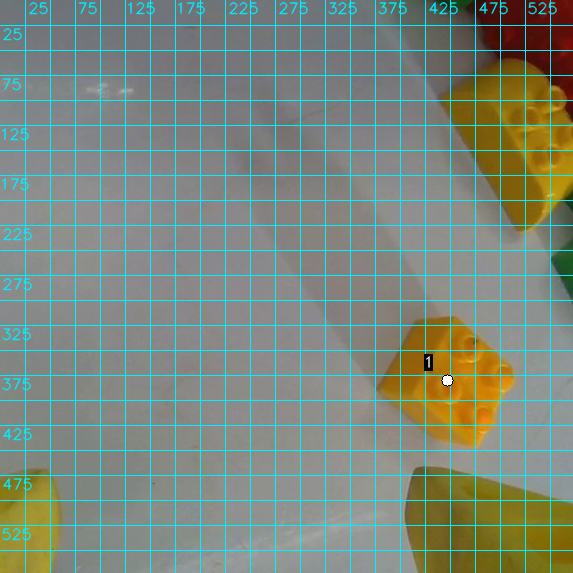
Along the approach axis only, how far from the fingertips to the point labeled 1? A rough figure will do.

7 cm

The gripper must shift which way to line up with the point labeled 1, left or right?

right

